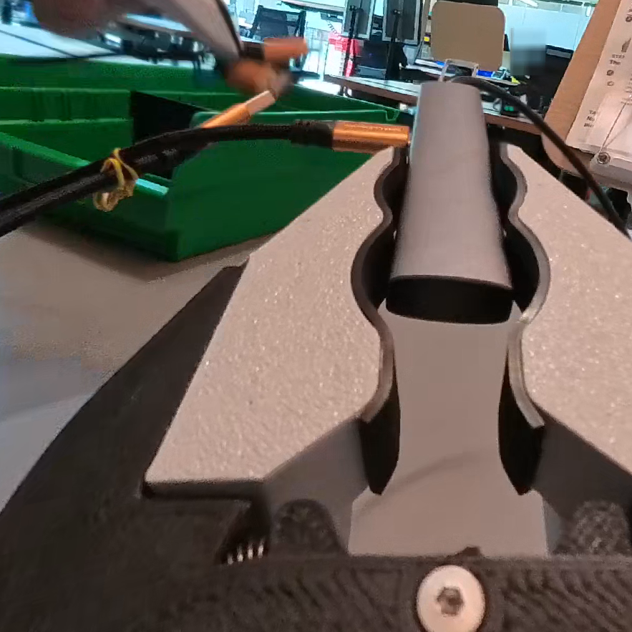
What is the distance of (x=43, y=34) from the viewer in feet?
5.144

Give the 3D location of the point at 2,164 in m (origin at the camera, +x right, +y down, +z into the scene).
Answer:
(-0.210, -0.114, 0.451)

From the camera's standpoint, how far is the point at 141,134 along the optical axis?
57.0 centimetres

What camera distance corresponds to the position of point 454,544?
0.716 ft

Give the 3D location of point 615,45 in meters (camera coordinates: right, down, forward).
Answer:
(0.285, -0.260, 0.468)

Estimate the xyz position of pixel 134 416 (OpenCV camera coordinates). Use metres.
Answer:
(-0.020, 0.010, 0.080)

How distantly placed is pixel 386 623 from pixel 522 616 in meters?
0.012

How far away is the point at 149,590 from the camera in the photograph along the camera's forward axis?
6.5 cm

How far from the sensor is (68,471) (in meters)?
0.076

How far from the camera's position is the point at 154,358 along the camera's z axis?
87mm

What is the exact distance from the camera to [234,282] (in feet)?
0.314

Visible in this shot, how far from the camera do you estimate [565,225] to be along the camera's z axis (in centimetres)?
9.4

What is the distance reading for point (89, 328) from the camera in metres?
0.330
